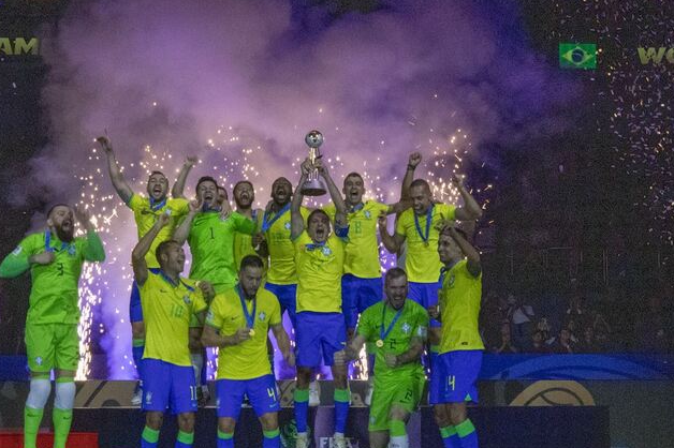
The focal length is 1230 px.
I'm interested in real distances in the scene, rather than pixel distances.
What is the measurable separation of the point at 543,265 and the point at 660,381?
23.1 ft

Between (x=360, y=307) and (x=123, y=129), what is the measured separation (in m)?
11.8

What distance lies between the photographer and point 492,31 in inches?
1027

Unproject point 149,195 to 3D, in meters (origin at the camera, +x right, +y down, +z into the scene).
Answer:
(-1.83, -0.28, 11.96)

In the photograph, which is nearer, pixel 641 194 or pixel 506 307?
pixel 506 307

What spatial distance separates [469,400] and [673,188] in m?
16.2

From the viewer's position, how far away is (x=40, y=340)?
436 inches

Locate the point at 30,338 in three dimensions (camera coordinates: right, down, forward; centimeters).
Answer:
(-280, 104, 1113)

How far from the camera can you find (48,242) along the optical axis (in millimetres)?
11170

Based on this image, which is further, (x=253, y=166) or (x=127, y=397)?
(x=253, y=166)

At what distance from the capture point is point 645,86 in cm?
2759

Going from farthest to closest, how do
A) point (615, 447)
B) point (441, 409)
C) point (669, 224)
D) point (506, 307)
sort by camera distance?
point (669, 224) → point (506, 307) → point (615, 447) → point (441, 409)

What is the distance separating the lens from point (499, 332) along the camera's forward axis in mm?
20423

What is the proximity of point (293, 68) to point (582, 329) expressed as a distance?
24.8 feet

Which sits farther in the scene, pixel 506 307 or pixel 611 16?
pixel 611 16

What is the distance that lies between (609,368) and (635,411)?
6.65ft

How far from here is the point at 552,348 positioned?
65.6 ft

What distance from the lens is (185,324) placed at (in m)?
10.8

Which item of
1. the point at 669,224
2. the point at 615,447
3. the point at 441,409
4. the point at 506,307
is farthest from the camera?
the point at 669,224

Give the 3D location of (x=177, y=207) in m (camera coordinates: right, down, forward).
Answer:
(-1.55, -0.16, 11.95)

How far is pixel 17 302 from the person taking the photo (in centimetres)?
2040

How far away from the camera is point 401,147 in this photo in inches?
945

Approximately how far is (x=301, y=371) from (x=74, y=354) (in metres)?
2.12
